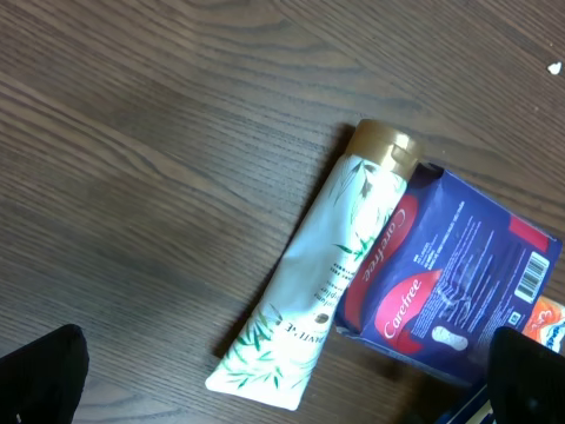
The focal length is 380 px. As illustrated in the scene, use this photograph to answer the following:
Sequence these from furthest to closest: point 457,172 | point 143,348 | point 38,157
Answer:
point 457,172 > point 143,348 > point 38,157

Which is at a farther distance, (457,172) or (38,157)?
(457,172)

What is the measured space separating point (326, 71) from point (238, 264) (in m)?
0.15

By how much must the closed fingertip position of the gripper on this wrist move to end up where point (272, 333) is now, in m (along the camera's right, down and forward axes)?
(-0.005, 0.046, 0.154)

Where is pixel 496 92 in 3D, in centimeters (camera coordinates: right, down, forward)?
(16.9, -9.5, 30.2)

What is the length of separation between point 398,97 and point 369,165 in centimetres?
8.0

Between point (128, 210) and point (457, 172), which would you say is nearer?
point (128, 210)

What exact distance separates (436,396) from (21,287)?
32.6cm

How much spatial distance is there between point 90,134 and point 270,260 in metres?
0.15

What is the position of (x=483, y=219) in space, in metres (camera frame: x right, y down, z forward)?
(0.129, 0.005, 0.246)

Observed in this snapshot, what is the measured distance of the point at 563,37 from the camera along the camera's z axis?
30.9 centimetres

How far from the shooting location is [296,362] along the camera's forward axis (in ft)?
0.84

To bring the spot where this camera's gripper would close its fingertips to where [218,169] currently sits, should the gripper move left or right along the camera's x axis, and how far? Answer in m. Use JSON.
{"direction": "left", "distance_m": 0.043}

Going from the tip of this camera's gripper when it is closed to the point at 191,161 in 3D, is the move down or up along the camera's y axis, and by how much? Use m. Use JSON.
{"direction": "up", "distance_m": 0.068}

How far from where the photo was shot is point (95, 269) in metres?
0.26

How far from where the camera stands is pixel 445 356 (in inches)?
9.99

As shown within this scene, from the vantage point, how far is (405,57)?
28.3 cm

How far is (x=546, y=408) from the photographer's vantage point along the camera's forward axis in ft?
0.24

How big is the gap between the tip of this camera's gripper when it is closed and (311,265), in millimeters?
163

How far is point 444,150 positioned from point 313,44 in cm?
12.9

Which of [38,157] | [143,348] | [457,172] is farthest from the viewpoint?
[457,172]

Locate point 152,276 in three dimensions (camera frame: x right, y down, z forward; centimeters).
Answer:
(-9.0, 4.4, 26.3)

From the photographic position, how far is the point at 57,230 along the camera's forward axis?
0.25m

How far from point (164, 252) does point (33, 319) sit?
0.10 m

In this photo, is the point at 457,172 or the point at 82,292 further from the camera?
the point at 457,172

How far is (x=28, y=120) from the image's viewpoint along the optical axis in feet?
0.78

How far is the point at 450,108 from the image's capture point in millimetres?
295
